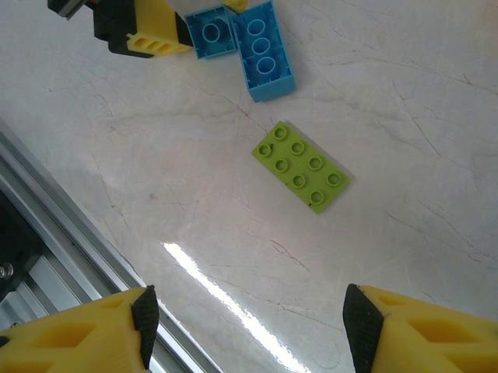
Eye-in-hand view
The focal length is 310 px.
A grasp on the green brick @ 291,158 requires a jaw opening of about 3 cm.
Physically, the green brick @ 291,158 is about 6 cm in length.
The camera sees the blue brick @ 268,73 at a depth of 21 cm.
